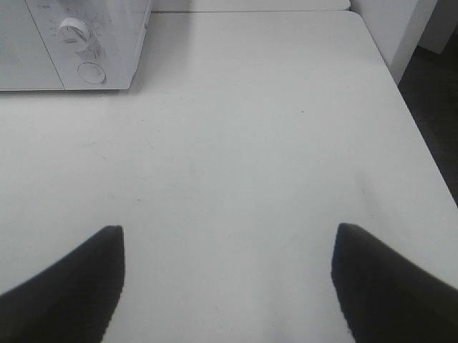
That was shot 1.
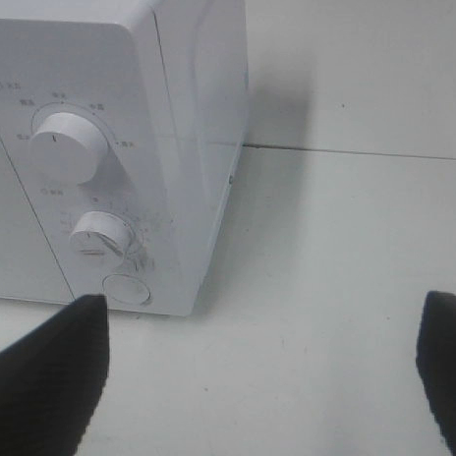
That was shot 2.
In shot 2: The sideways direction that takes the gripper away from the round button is right.
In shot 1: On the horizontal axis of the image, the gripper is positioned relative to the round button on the right.
